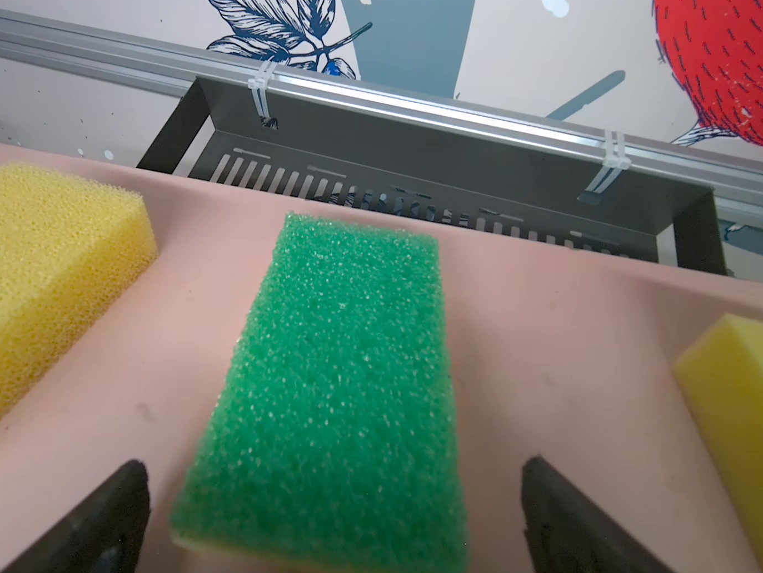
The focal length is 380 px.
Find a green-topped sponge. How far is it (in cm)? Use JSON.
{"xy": [334, 374], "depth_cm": 11.0}
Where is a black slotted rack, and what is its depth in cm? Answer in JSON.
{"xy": [438, 189], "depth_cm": 32.8}
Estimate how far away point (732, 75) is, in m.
0.27
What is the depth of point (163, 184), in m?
0.21
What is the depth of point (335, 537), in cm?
8.2
